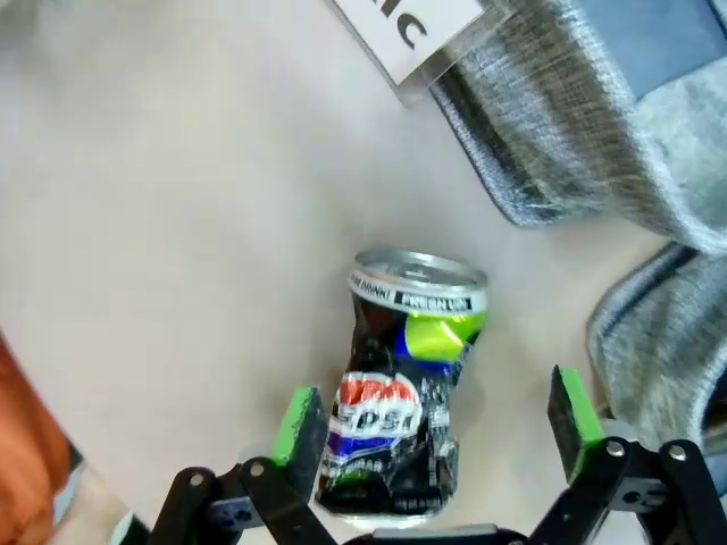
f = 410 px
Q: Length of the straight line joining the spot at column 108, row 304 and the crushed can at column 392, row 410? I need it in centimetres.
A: 16.2
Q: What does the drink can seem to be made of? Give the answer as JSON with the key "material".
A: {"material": "metal"}
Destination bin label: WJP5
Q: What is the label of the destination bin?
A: Bin label WJP5
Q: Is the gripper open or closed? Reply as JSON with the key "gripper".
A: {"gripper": "open"}
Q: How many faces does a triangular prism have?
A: A triangular prism has five faces.
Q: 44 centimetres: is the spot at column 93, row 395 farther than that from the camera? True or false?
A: false
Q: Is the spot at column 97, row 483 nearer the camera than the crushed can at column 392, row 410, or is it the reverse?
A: crushed can at column 392, row 410
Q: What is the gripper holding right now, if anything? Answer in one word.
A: Nothing
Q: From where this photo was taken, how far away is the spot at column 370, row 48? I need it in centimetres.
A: 16.2
